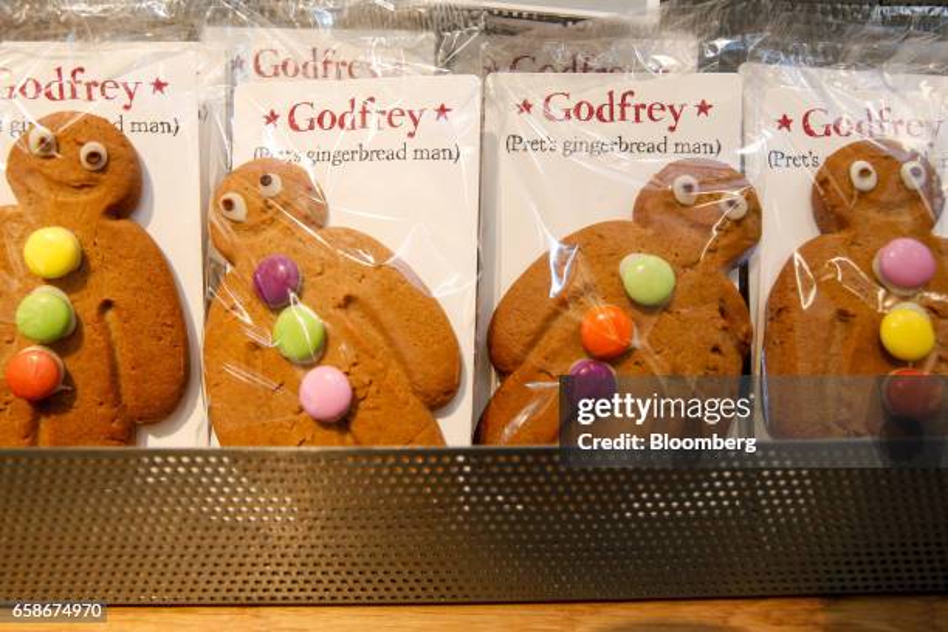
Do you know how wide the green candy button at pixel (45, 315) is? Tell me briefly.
1.6 centimetres or so.
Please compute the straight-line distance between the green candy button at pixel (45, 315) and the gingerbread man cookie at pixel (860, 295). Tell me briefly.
About 23.3 centimetres apart.
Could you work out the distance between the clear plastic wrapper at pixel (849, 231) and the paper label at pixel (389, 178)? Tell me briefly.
Around 14.0 centimetres.
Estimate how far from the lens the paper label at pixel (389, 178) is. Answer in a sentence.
It's 33.8 centimetres away.
